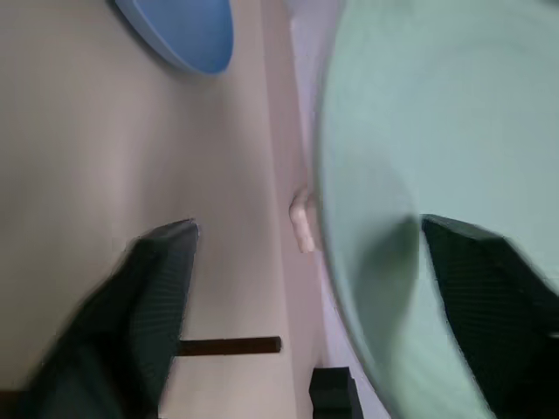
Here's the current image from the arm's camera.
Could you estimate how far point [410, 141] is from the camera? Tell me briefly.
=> Somewhere near 116 millimeters.
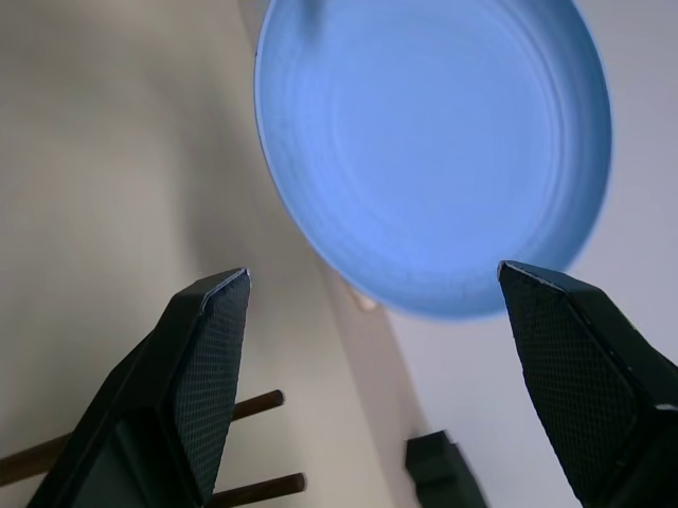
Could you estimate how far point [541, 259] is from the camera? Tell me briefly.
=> Somewhere near 213 millimeters.
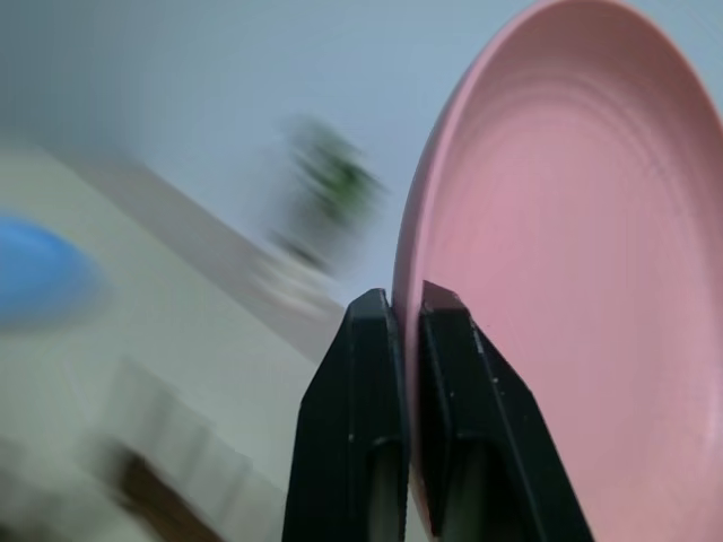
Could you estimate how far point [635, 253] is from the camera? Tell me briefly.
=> Somewhere near 167 millimeters.
